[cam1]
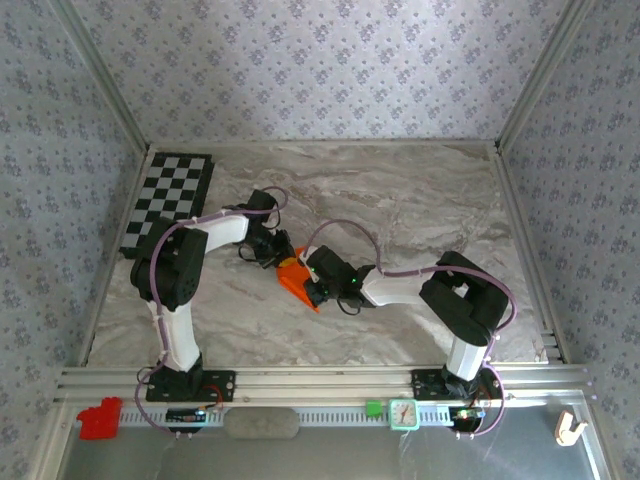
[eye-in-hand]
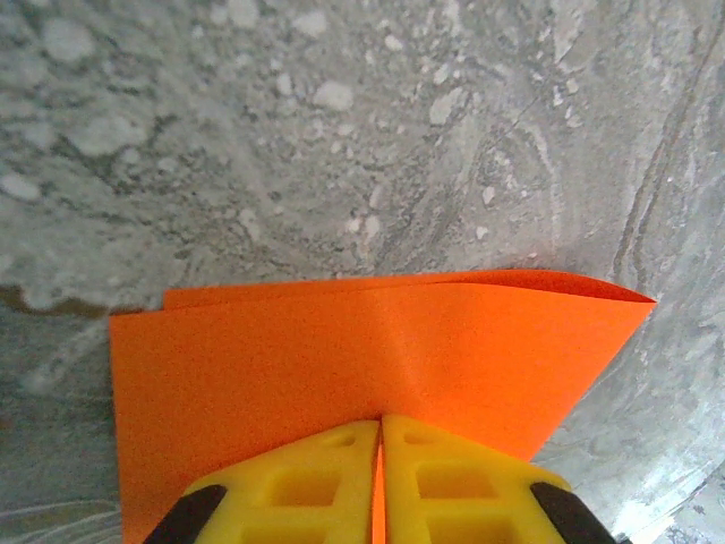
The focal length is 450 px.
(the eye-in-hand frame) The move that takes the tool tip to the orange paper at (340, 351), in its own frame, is 0.006 meters to the left, 0.030 meters up and 0.010 meters back.
